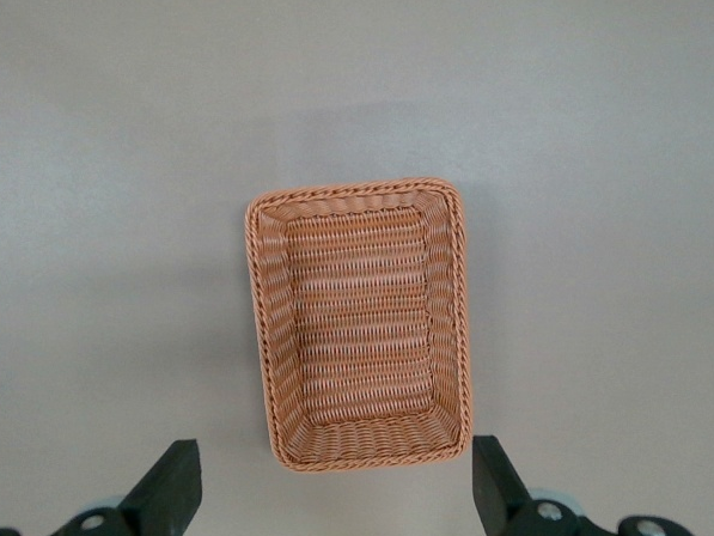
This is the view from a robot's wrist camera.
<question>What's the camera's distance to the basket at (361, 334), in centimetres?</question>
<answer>59.5 cm</answer>
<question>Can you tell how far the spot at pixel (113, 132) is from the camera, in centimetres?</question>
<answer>57.2 cm</answer>
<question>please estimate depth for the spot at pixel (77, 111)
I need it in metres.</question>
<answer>0.569 m</answer>
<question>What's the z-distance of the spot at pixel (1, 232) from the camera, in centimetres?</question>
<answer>59.1 cm</answer>
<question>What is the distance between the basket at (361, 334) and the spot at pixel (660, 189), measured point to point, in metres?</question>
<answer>0.417 m</answer>
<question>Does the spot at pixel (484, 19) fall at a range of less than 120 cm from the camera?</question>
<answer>yes</answer>
